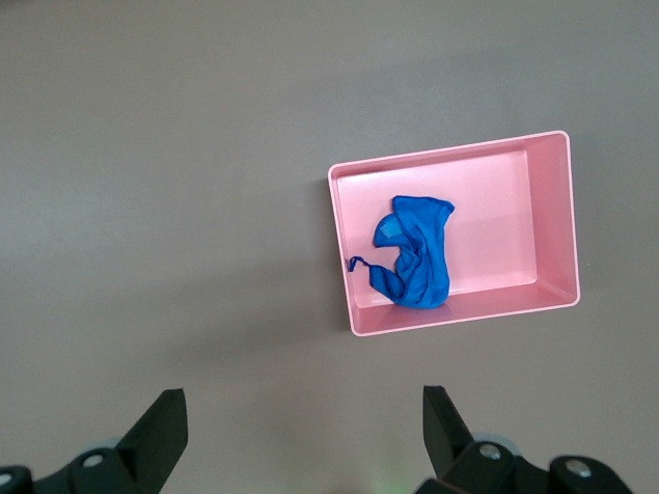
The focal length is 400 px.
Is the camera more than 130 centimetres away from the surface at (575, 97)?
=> no
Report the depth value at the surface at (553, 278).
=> 61.1 centimetres
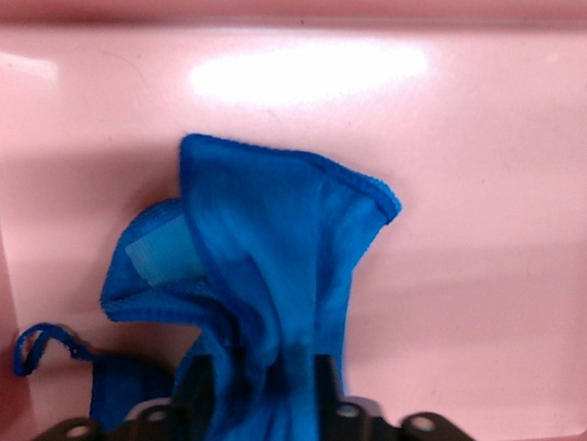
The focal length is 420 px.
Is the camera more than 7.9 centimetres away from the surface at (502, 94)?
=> yes
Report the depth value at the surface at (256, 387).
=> 17.0 centimetres
